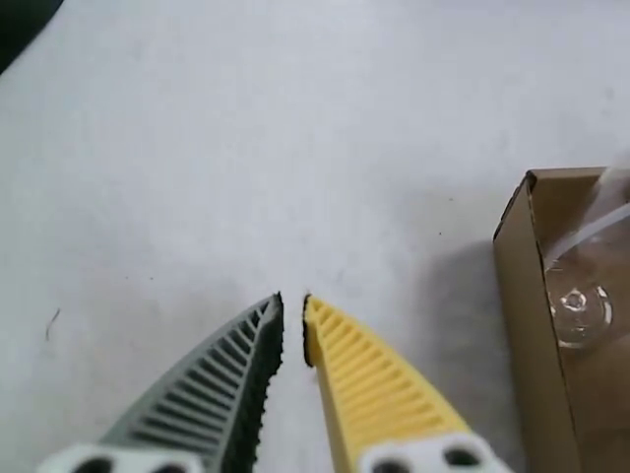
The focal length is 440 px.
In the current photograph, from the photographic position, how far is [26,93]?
0.282 m

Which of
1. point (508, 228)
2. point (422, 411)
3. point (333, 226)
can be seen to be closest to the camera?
point (422, 411)

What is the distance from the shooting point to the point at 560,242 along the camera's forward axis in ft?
0.502

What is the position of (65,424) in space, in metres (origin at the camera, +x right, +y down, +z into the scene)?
(-0.102, 0.076, 0.181)

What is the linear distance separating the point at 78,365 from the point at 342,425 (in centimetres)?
15.3

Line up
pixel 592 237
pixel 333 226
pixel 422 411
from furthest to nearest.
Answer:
pixel 333 226
pixel 592 237
pixel 422 411

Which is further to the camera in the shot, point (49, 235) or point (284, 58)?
point (284, 58)

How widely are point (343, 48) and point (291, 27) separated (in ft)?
0.138

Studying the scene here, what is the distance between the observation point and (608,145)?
23.5 centimetres

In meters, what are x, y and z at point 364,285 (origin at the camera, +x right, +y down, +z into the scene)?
(0.022, 0.022, 0.203)

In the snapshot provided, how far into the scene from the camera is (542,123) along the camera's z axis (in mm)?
245

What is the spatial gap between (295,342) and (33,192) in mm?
168

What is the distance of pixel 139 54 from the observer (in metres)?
0.295

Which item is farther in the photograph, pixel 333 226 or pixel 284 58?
pixel 284 58

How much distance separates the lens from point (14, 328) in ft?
0.668

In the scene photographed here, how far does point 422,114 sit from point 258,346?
192 mm

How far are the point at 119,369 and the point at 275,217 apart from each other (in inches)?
3.85

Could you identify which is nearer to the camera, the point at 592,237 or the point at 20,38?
the point at 592,237

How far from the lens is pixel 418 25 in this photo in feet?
0.961

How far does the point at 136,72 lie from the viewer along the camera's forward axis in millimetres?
287

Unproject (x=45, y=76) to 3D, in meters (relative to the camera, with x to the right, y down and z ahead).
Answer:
(-0.176, -0.104, 0.290)

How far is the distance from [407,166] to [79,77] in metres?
0.217

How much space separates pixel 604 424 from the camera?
16.7 cm
